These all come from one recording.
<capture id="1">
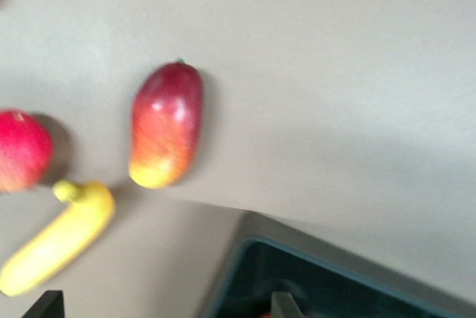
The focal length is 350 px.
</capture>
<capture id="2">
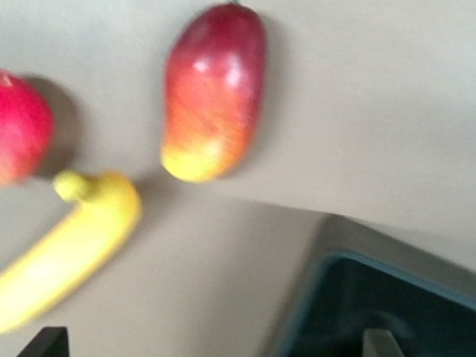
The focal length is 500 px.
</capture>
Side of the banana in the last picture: left.
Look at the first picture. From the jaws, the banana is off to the left as seen in the photo.
